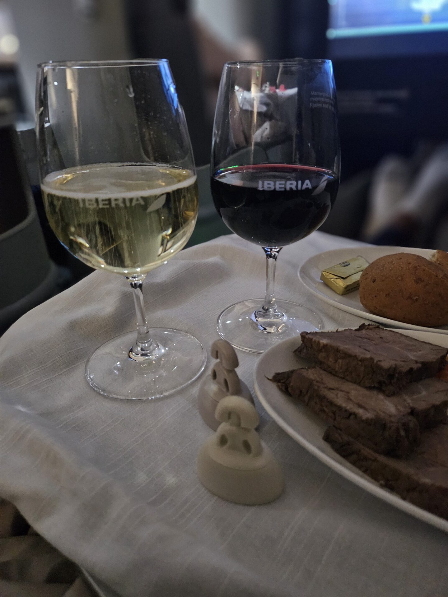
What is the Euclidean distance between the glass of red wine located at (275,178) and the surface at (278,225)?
Approx. 1.0 inches.
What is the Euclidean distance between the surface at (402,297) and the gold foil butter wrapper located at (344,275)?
Approx. 1.9 inches.
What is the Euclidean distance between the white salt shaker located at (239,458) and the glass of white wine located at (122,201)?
Approx. 5.1 inches.
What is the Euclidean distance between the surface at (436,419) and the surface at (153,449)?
Approx. 4.8 inches.
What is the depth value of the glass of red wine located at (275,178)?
Approx. 13.3 inches.
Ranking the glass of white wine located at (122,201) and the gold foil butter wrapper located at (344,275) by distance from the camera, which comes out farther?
The gold foil butter wrapper.
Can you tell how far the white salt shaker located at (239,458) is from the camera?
Approx. 9.8 inches.
